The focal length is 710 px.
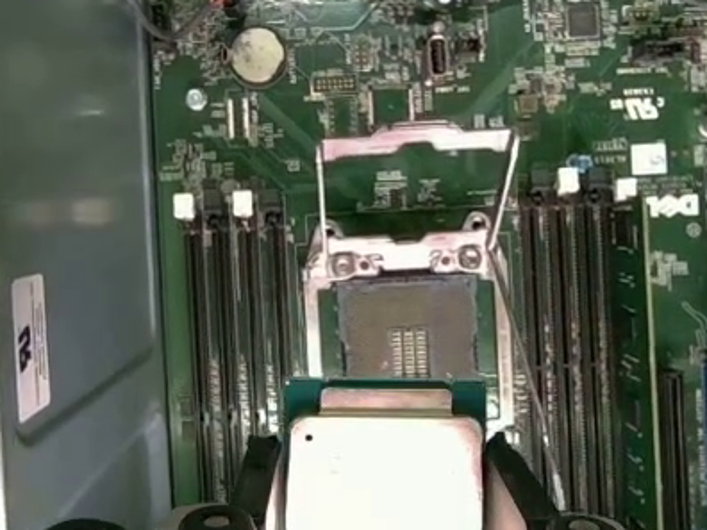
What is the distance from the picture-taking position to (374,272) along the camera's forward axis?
0.26 metres

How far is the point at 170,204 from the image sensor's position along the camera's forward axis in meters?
0.26

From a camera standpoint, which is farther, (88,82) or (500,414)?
(500,414)

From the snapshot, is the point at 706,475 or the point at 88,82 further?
the point at 706,475

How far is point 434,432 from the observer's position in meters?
0.15

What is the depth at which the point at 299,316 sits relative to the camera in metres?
0.26

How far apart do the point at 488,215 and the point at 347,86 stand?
71 mm

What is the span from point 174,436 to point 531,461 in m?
0.13

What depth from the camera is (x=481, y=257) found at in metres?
0.26

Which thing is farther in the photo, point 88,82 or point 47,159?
point 88,82

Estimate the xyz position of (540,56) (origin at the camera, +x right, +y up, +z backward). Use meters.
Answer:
(0.070, 0.079, -0.262)

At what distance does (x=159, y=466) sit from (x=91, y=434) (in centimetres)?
7.7

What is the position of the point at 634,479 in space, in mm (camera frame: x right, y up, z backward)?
(102, -78, -263)

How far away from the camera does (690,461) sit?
10.63 inches

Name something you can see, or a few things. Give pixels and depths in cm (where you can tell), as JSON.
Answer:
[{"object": "case wall", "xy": [58, 132], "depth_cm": 16.6}, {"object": "cpu cover", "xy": [415, 140]}]

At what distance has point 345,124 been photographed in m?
0.26

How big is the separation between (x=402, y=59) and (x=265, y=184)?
6.9 centimetres

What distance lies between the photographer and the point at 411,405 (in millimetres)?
155
